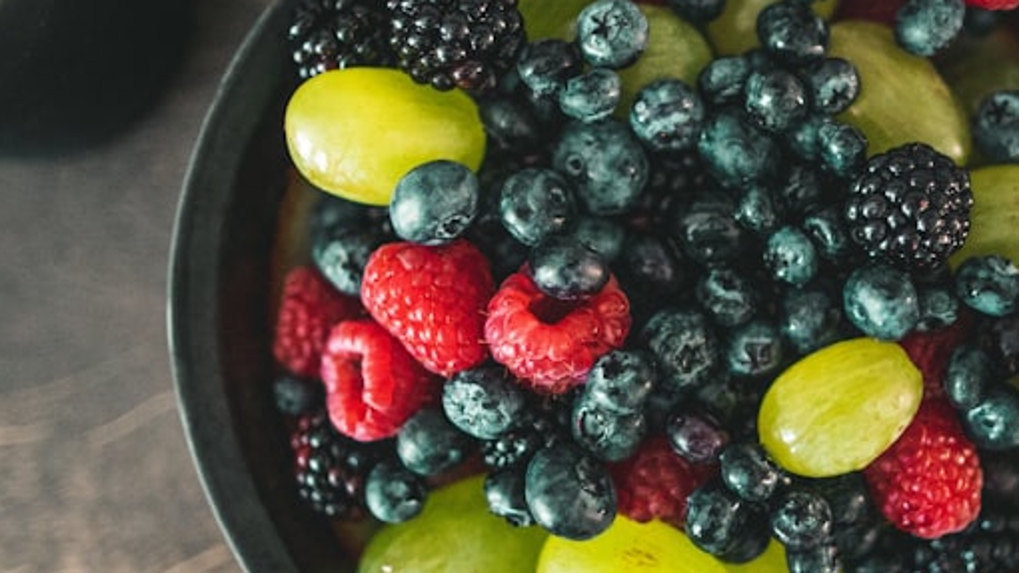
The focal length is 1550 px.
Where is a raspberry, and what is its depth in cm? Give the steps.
Position in the image: (554, 332)
Endpoints: (486, 336), (630, 328)
Size in the image = √((630 - 486)² + (336 - 328)²) = 144 px
Real size ≈ 2.1 cm
Depth = focal length · real size / size in the image = 1550 · 2.1 / 144 = 22.6 cm
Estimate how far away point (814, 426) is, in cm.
22.6
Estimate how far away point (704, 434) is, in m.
0.23
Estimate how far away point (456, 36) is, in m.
0.23
